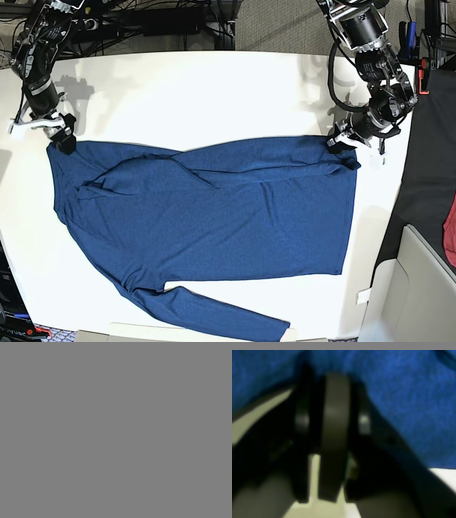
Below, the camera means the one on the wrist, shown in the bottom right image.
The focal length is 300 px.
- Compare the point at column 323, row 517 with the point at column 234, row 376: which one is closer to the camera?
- the point at column 234, row 376
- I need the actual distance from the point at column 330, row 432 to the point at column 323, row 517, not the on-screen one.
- about 2.4 inches
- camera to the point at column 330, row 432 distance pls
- about 3.7 inches
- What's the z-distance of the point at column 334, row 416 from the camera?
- about 3.7 inches
